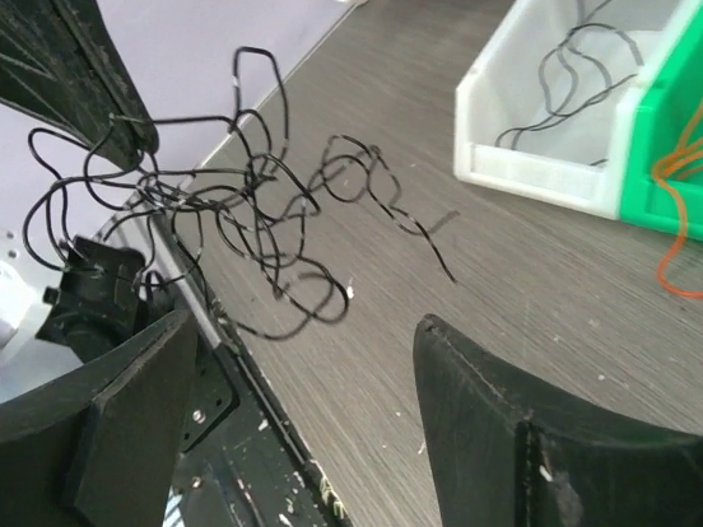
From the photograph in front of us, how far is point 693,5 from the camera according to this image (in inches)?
12.55

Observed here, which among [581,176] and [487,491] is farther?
[581,176]

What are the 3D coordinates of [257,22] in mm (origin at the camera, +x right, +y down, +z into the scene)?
(-123, -317, 710)

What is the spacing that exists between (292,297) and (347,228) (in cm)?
7.8

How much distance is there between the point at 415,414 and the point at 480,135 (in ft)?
0.662

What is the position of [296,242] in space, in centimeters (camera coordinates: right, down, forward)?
(-5.3, -2.0, 51.8)

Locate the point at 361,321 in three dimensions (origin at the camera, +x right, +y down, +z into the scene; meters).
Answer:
(0.007, 0.045, 0.434)

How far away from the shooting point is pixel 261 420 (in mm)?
436

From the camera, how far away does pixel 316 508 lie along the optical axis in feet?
1.230

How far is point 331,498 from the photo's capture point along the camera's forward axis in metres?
0.375

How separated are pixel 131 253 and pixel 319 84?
303 mm

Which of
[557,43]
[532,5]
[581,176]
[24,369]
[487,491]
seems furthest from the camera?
[24,369]

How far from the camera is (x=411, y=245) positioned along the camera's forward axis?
444 mm

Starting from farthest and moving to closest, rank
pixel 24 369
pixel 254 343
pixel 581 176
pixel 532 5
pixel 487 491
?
pixel 24 369 > pixel 254 343 > pixel 532 5 > pixel 581 176 > pixel 487 491

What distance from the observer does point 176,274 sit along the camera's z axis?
0.596 meters

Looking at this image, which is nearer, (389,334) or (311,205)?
(389,334)

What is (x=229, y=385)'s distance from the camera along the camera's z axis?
46.6 cm

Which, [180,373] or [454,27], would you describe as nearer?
[180,373]

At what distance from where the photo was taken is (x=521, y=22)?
1.292 ft

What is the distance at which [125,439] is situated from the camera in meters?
0.092

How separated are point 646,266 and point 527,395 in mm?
293

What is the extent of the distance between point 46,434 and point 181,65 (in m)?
0.702

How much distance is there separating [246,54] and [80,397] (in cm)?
71.5
